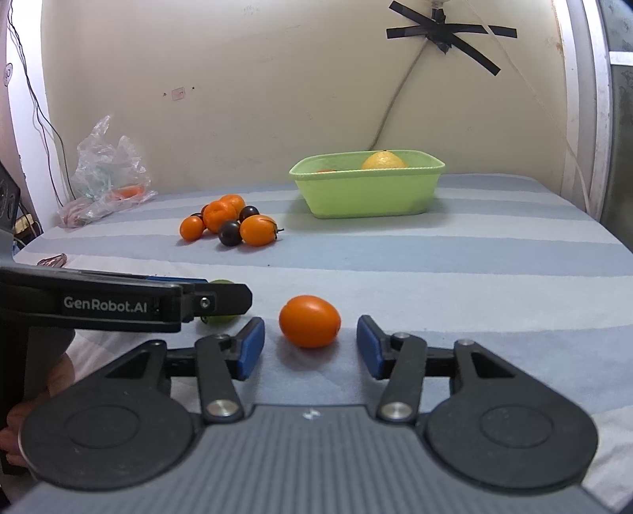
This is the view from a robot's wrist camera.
[request] Cutting the print down the middle and keeping only the right piece, would you still have most of the striped cloth at (x=475, y=276)?
[reply] yes
[request] If this photo were cut into a left photo and a right photo, which one, left or right, would the crumpled plastic bag at (x=105, y=174) mostly fit into?
[reply] left
